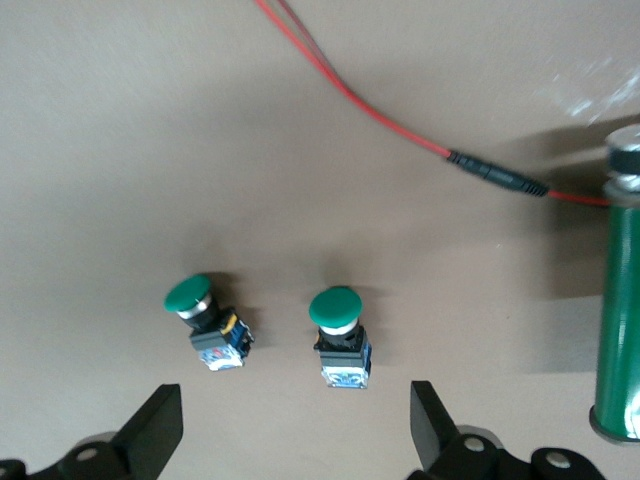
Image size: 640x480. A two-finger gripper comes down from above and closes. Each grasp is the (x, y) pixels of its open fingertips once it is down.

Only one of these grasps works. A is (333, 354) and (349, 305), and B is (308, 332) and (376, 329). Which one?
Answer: B

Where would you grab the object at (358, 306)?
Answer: [[305, 332], [380, 332]]

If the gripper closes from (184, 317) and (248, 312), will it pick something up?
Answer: Yes

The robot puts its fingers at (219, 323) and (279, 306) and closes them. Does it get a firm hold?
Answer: No

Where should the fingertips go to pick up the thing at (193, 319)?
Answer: [[160, 293], [235, 291]]

